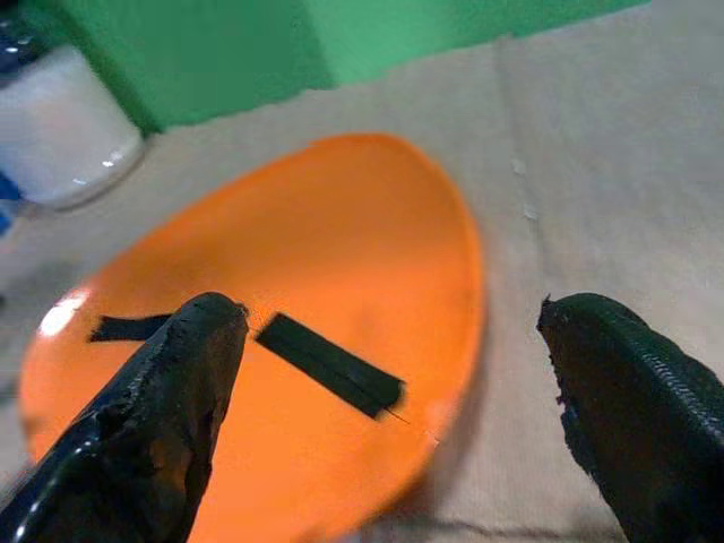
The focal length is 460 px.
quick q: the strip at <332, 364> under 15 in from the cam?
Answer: Yes.
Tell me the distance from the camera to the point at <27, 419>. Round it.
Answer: 9 in.
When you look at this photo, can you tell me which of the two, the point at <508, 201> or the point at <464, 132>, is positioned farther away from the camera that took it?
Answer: The point at <464, 132>.
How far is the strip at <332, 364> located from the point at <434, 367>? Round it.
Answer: 2 in.
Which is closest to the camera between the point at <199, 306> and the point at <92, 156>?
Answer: The point at <199, 306>.
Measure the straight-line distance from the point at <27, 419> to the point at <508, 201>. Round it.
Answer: 10 in.
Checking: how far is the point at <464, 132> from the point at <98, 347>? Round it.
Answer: 10 in.
